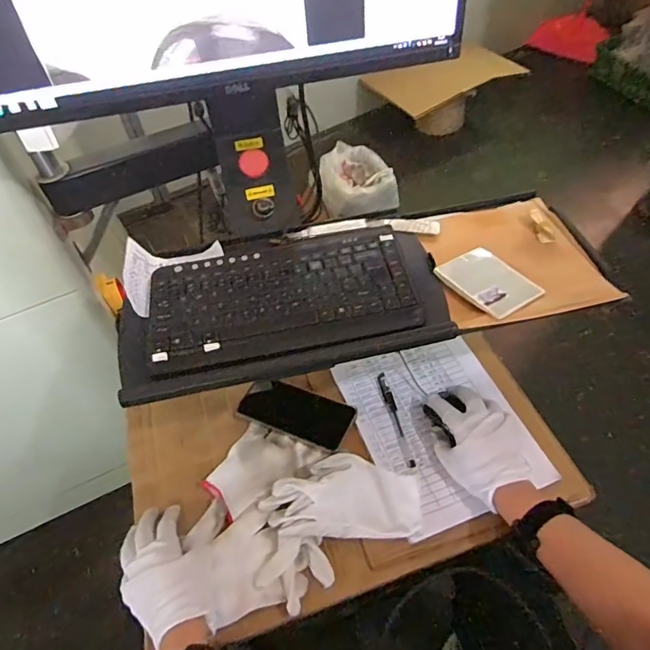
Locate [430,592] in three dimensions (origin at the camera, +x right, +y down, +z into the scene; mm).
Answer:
(121, 307, 551)

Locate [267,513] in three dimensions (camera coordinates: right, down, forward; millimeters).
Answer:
(-71, 233, 592)

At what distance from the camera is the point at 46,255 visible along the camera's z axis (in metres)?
0.711

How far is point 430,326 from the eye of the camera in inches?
21.12

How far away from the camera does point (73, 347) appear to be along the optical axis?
2.648 feet

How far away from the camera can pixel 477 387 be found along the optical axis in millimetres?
686

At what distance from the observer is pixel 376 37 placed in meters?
0.551

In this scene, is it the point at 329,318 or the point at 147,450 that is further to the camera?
the point at 147,450

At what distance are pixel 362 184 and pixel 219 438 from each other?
1.357 meters

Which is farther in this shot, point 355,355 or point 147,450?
point 147,450

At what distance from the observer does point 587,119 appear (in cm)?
185.8

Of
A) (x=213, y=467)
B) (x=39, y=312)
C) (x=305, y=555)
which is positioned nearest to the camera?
(x=305, y=555)

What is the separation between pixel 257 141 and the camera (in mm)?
700

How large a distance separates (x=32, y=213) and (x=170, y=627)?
0.560 m

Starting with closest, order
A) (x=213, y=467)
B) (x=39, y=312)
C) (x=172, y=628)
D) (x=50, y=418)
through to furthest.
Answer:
(x=172, y=628), (x=213, y=467), (x=39, y=312), (x=50, y=418)

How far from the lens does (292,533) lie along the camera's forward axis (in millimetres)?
564

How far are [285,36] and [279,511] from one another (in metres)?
0.549

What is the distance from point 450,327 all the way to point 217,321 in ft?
0.865

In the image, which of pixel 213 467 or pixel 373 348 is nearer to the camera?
pixel 373 348

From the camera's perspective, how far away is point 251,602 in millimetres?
541

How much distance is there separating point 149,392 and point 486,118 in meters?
1.963

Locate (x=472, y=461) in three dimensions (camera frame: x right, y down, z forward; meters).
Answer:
(0.176, 0.163, 0.573)

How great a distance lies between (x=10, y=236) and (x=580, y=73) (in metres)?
2.035
